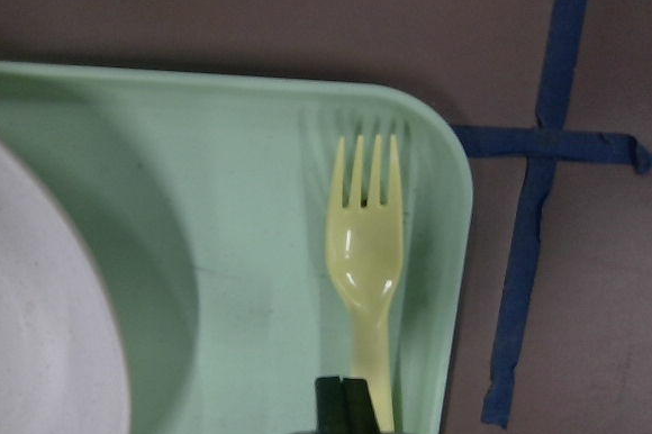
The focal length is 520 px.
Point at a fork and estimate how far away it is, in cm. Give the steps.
Location: (363, 225)
Edge pixels: (334, 283), (397, 283)
Span in the image = 397 − 334 = 63 px
True span ≈ 2.1 cm
Distance from the camera = focal length × true span / span in the image = 520 × 2.1 / 63 = 17.3 cm
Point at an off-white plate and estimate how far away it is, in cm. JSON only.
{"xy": [36, 407], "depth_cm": 18.2}
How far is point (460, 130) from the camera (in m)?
0.167
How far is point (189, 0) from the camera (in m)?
0.157
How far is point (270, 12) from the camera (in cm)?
15.8
